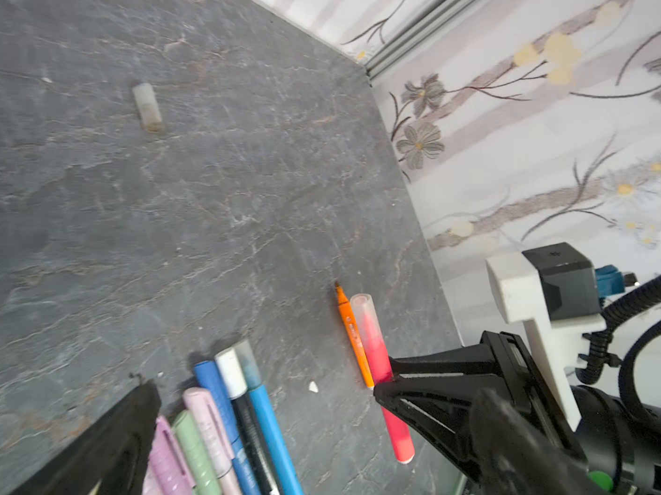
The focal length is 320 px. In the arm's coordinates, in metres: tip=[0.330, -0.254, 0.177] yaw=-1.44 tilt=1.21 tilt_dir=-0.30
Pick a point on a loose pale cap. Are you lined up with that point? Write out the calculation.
Loose pale cap: at (148, 107)
Spot straight below the gripper: (112, 414)
Gap right in the picture ≈ -0.042 m, after correcting for the viewing angle (in raw pixels, the point is right of the landing spot)
Gap up in the picture ≈ 0.205 m
Picture right, in the arm's axes = (cos(yaw), sin(yaw)) = (cos(-1.44), sin(-1.44)) = (0.130, -0.991)
Picture up, in the arm's axes = (-sin(yaw), cos(yaw)) = (0.991, 0.130)
Move = gap right × picture right + gap up × picture up = -0.042 × (0.130, -0.991) + 0.205 × (0.991, 0.130) = (0.198, 0.068) m
New position = tip + move = (0.330, -0.254) + (0.198, 0.068) = (0.528, -0.186) m
Distance to move = √(0.198² + 0.068²) = 0.209 m
Lined up (within 0.02 m)? 0.209 ≥ 0.02, so no
